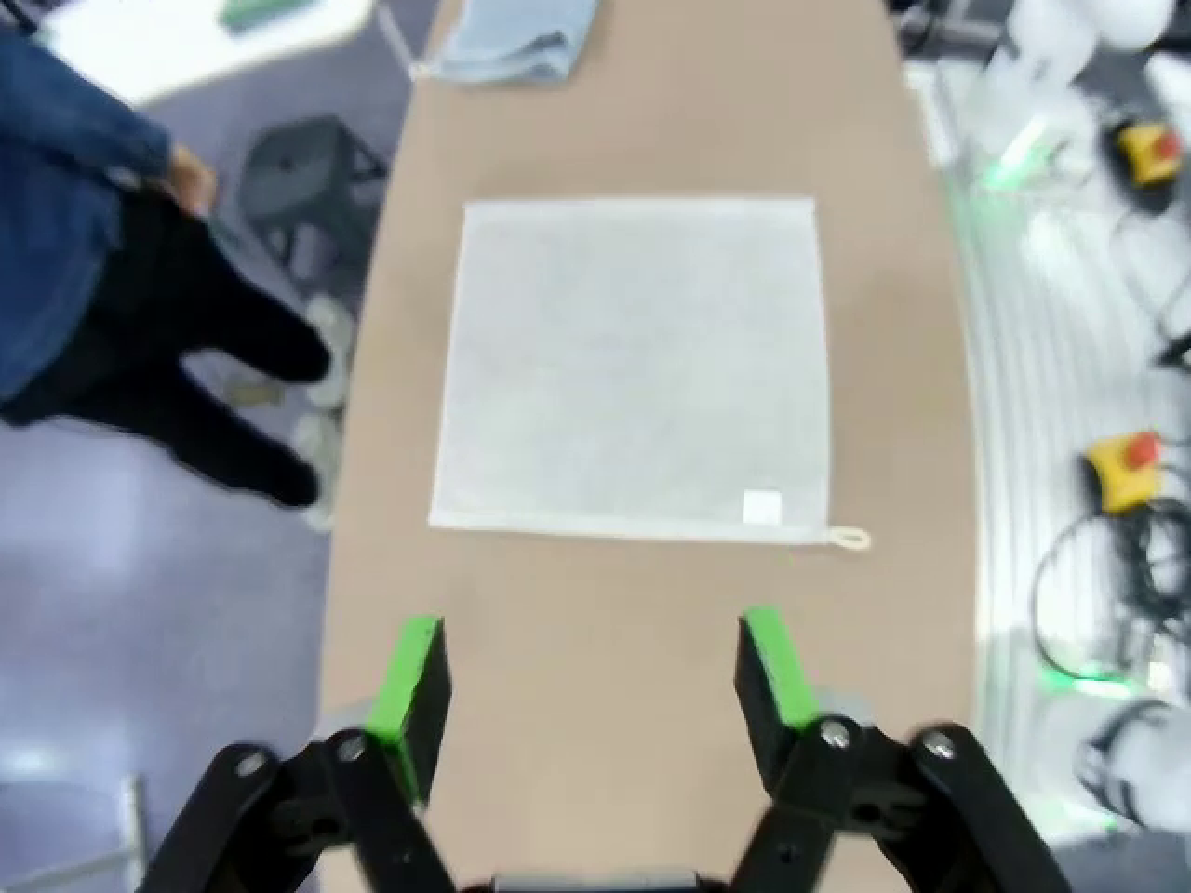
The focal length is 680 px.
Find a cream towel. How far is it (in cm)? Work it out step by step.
Location: (635, 365)
Edge pixels: (449, 358), (825, 371)
Apparent size = sqrt((825 - 449)^2 + (371 - 358)^2) = 376 px
True size: about 35.3 cm
Depth = focal length * true size / apparent size = 680 * 35.3 / 376 = 63.8 cm
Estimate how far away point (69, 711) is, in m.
1.577
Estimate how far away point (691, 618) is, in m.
0.555
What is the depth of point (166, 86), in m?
0.849
